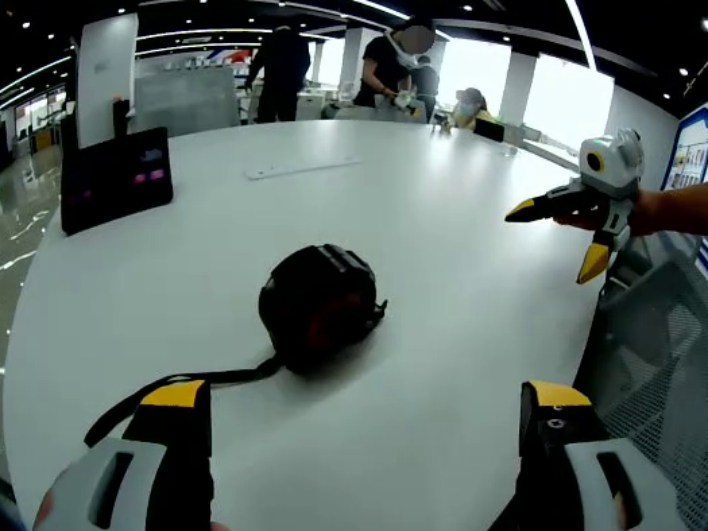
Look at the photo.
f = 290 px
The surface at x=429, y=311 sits 28.0 cm from the camera.
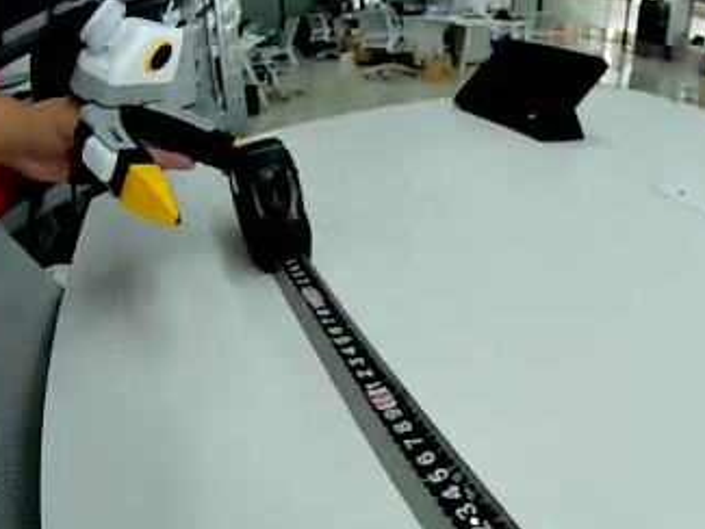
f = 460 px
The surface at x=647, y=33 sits 437.7 cm from the camera.
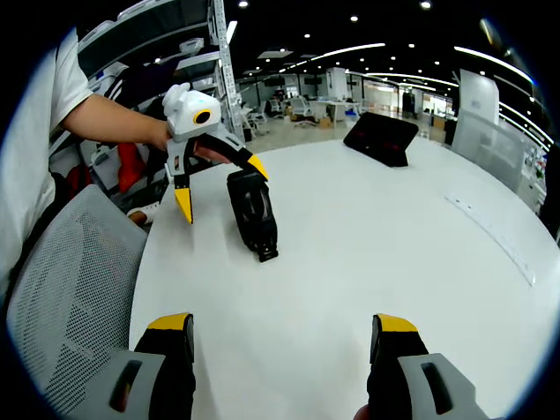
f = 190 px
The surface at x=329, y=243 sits 22.8 cm from the camera.
